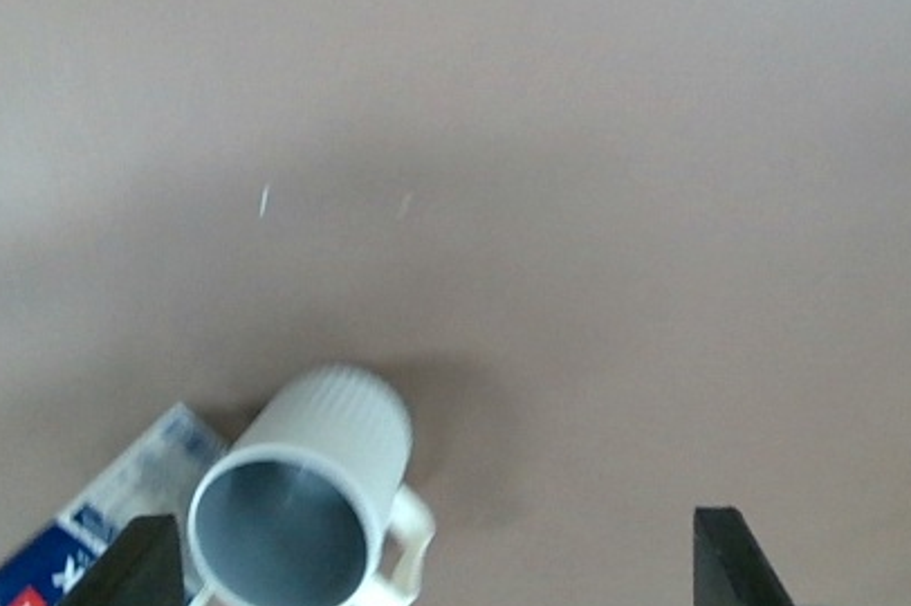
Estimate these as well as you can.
Query: fingertips to the cup at (279,503), forward component along the gripper's axis only? I need it in centimeters.
Result: about 24 centimetres
Query: Relative to my fingertips, how far to the side is the cup at (279,503)? I need it in centimeters.
Result: 9 centimetres to the left
